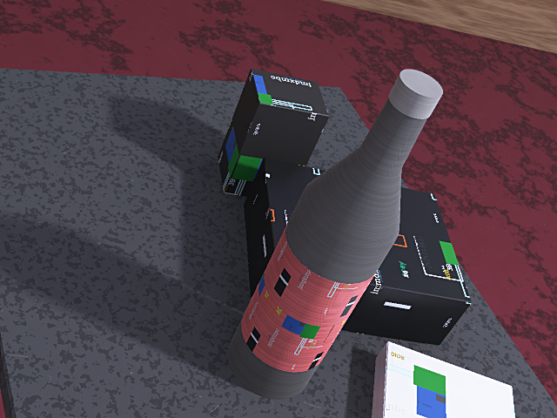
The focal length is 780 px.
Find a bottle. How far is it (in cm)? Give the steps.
Position in the image: (330, 250)
Opposite edges: (294, 210), (384, 255)
Span in pixels = √((384 - 294)² + (255 - 210)²) = 101 px
Actual span ≈ 7.2 cm
Distance from the camera = focal length · actual span / span in pixels = 780 · 7.2 / 101 = 55.6 cm
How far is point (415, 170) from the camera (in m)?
2.770
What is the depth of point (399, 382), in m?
0.680
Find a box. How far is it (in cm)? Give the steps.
Position in the image: (271, 127)
Opposite edges: (231, 123), (312, 153)
Span in pixels = √((312 - 231)² + (153 - 123)²) = 86 px
Actual span ≈ 9.2 cm
Distance from the camera = focal length · actual span / span in pixels = 780 · 9.2 / 86 = 83.4 cm
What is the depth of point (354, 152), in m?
0.537
